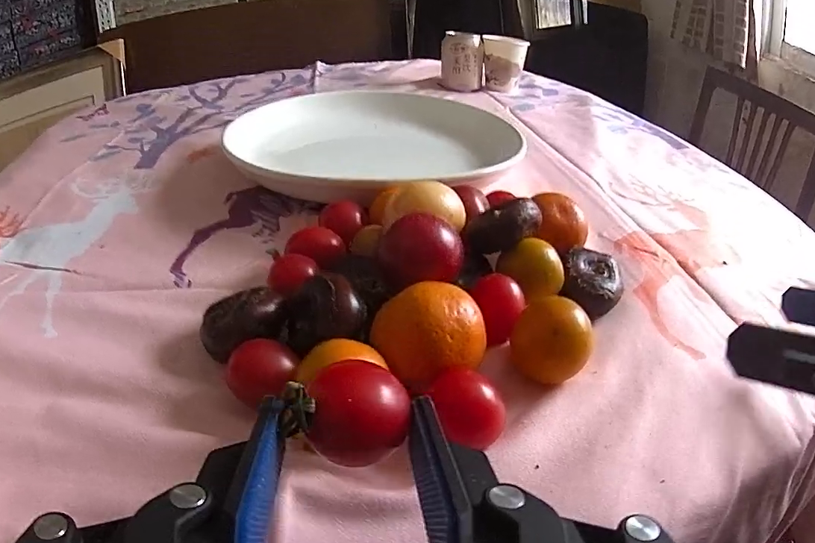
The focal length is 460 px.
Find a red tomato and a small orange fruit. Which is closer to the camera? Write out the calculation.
Red tomato: pixel (361, 404), depth ~ 11.0 cm
Small orange fruit: pixel (428, 330), depth ~ 16.3 cm
Depths: 11.0 < 16.3
Closer to the camera: red tomato
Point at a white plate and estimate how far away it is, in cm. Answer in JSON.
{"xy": [324, 148], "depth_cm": 40.8}
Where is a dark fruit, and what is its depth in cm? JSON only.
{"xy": [594, 283], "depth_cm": 21.5}
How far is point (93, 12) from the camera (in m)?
1.06
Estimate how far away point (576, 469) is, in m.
0.14
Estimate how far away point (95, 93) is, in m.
1.12
